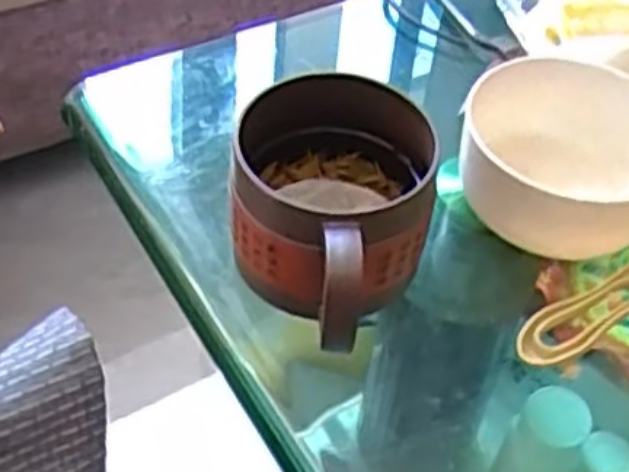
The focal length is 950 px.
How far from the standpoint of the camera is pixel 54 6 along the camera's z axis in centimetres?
92.1

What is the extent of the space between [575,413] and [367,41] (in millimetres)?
298

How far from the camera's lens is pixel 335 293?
1.311ft

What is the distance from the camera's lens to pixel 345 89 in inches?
18.09

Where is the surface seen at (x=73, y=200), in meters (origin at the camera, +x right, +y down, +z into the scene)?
(-0.268, -0.040, 1.063)

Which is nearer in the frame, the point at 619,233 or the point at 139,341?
the point at 619,233

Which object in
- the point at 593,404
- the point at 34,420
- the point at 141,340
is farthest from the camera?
the point at 141,340

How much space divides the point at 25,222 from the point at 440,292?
2.050 feet

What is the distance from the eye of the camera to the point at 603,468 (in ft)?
2.228

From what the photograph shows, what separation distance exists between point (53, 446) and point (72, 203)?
70.7cm

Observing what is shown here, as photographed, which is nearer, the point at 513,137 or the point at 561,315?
the point at 561,315

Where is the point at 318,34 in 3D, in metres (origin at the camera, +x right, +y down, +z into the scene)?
(0.003, -0.140, 0.654)

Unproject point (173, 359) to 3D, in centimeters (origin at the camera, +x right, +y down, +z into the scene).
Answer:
(-14.4, 12.6, 98.8)

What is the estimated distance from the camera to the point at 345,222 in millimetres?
400

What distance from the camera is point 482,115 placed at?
0.538m

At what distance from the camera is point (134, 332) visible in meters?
1.033

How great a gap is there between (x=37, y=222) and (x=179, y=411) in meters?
0.276

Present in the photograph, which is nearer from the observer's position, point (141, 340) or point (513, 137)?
point (513, 137)

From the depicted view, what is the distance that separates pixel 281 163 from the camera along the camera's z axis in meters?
0.484

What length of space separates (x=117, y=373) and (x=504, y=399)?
0.452 m

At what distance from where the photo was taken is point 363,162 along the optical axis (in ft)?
1.618

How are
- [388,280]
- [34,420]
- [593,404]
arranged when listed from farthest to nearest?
1. [593,404]
2. [388,280]
3. [34,420]

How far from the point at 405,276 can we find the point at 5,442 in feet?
0.628
